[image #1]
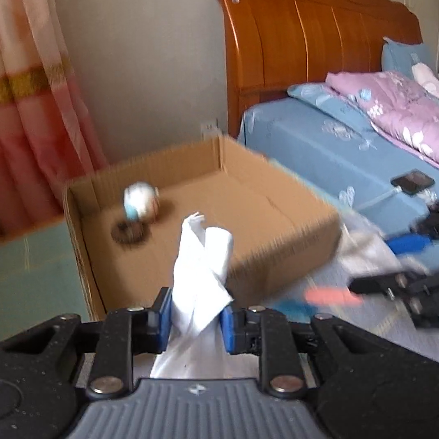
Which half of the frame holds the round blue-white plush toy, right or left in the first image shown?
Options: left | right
left
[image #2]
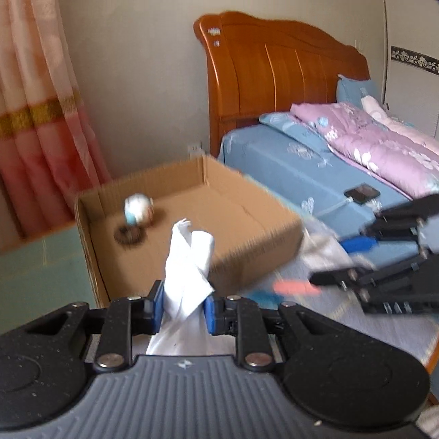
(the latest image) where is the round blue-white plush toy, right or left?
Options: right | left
left
